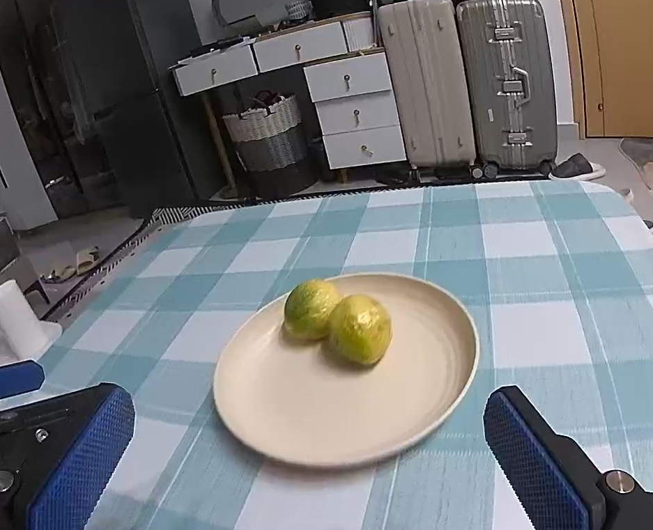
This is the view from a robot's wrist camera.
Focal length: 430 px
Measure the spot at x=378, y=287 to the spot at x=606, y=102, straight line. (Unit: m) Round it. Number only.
2.8
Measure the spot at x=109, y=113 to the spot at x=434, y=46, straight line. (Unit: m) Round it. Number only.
2.1
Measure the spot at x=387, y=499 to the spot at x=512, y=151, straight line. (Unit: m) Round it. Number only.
1.8
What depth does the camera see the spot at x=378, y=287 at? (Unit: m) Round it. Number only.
0.4
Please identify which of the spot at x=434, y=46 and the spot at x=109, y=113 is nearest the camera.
spot at x=434, y=46
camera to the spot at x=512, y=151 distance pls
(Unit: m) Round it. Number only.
1.8
